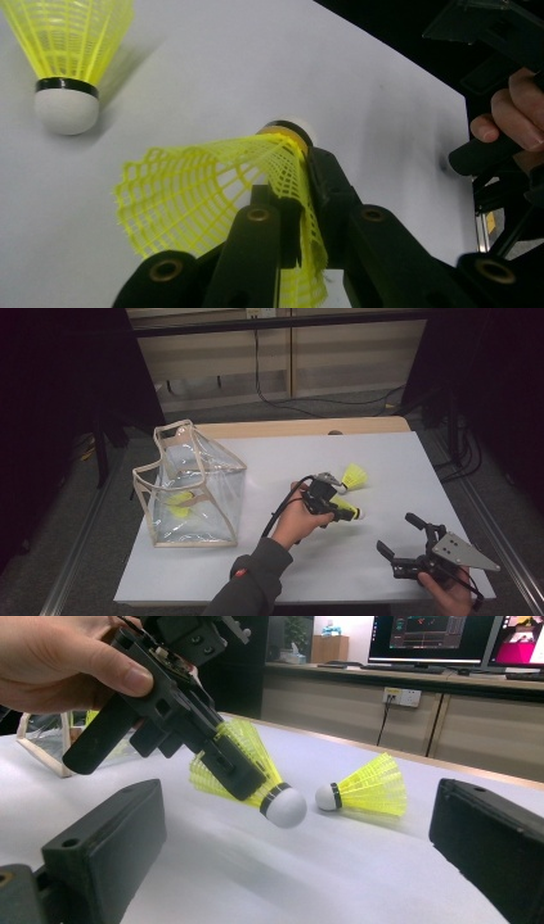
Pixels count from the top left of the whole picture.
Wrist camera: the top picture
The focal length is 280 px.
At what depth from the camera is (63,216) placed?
127mm

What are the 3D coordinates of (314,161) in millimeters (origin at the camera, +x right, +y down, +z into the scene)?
(15, 3, 96)

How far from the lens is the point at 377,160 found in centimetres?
22.1

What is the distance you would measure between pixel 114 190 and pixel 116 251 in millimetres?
29

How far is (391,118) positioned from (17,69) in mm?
274

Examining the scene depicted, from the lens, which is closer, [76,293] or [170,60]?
[76,293]

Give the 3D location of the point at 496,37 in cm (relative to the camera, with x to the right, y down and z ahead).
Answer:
(13.1, -6.7, 16.0)

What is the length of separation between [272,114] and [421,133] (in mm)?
151

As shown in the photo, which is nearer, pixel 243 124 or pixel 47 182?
pixel 47 182

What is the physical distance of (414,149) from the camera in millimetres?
244

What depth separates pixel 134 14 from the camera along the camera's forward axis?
210mm

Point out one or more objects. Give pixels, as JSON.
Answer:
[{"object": "yellow mesh", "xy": [204, 193]}]

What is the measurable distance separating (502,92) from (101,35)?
25.4cm

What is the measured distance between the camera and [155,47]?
0.200 meters

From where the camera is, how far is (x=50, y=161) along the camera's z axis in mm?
137

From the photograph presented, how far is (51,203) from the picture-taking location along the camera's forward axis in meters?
0.128

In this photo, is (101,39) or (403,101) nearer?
(101,39)

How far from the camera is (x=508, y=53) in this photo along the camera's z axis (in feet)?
0.522
